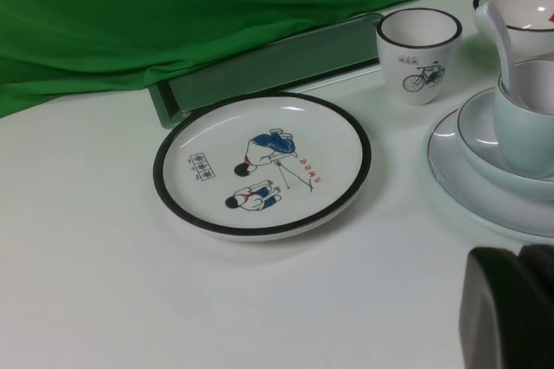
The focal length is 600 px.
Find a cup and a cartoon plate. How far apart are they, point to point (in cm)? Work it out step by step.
Cup: pixel (417, 30), depth ≈ 58.6 cm
Cartoon plate: pixel (264, 160), depth ≈ 54.1 cm
Gap across the image ≈ 19.4 cm
Depth gap = 58.6 - 54.1 = 4.5 cm
Total distance = sqrt(gap across the image^2 + depth gap^2) = sqrt(19.4^2 + 4.5^2) = 19.9 cm
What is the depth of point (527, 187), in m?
0.45
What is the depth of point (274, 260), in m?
0.46
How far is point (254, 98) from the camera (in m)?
0.59
